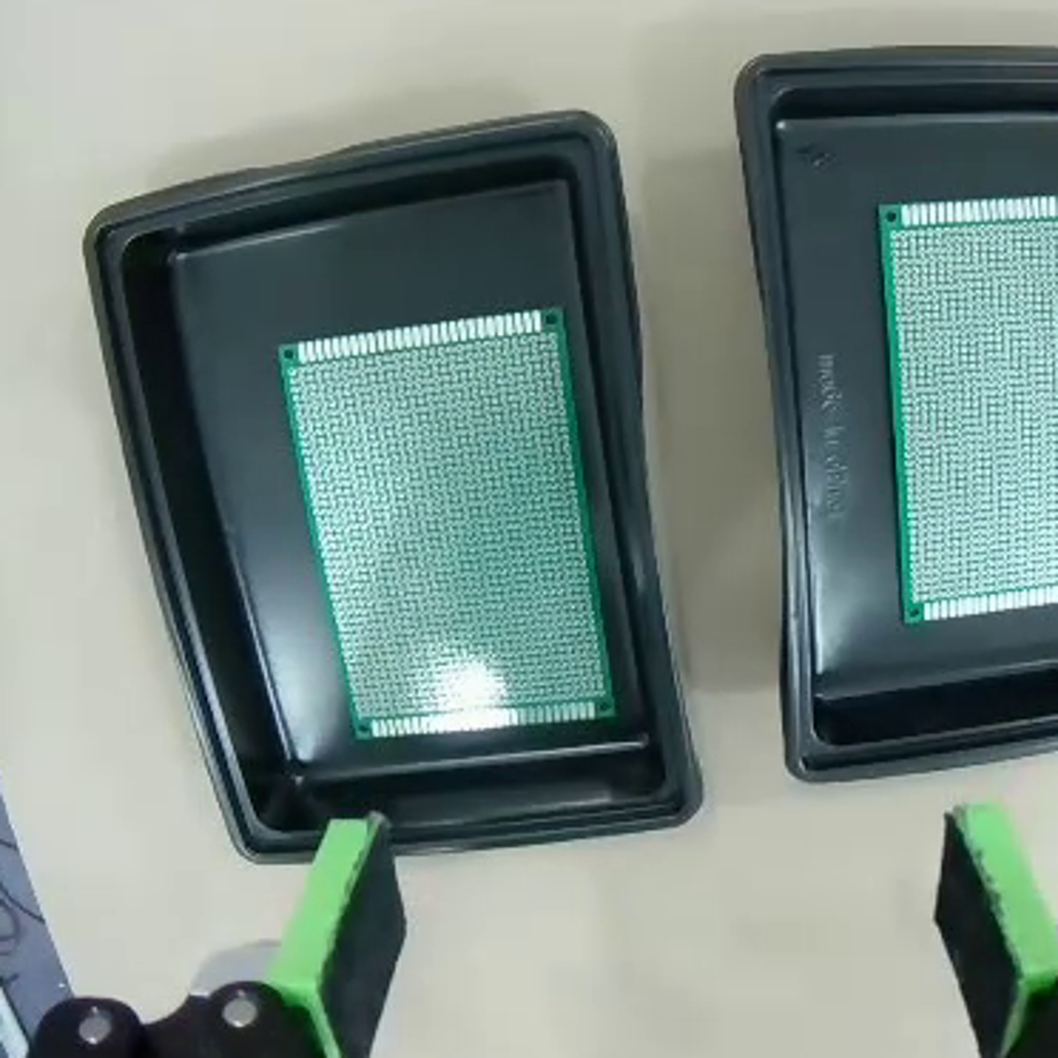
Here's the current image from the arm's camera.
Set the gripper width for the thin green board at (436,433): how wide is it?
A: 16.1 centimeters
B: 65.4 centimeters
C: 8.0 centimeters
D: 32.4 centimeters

C

